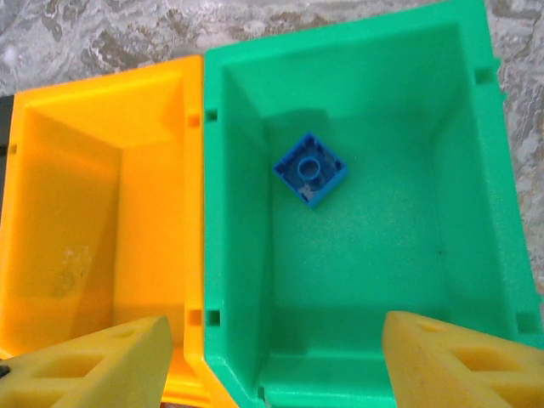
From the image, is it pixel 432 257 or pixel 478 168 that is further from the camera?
pixel 432 257

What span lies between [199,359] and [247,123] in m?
0.118

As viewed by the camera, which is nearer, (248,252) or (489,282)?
(489,282)

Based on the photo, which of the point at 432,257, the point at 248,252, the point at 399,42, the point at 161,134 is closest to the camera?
the point at 399,42

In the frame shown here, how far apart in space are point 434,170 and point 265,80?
10.9 cm

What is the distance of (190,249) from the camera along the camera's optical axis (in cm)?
14.6

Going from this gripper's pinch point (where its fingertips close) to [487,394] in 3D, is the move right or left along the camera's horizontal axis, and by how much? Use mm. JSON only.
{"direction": "right", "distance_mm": 34}

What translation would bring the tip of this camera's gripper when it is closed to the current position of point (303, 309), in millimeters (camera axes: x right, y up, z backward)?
(17, -28, -107)

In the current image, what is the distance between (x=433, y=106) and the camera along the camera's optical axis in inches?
6.87

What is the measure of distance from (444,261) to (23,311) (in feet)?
0.755

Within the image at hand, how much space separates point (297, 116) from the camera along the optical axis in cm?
20.9

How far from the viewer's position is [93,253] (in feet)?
0.730

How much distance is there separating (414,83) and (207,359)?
0.163 m

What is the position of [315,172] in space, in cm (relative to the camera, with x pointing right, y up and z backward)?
(2.5, 1.8, -19.2)

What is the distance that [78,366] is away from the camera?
7.2cm

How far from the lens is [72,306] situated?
0.205 metres

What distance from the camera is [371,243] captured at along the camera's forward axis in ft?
0.645

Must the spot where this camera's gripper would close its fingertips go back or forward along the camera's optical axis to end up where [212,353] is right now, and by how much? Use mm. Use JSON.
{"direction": "forward", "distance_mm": 40}

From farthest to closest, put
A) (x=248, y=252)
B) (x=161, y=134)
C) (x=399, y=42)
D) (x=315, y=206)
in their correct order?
(x=161, y=134), (x=315, y=206), (x=248, y=252), (x=399, y=42)

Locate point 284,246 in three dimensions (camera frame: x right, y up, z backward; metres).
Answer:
(0.007, -0.026, -0.210)

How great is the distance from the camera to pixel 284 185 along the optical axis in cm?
21.5

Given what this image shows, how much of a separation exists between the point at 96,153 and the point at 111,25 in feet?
0.429

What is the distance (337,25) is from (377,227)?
0.366ft

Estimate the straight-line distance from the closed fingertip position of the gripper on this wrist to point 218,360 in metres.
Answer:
0.053

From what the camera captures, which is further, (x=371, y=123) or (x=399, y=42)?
(x=371, y=123)

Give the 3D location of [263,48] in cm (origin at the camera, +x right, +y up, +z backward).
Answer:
(-0.5, 7.1, -15.0)

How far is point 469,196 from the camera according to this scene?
0.135 meters
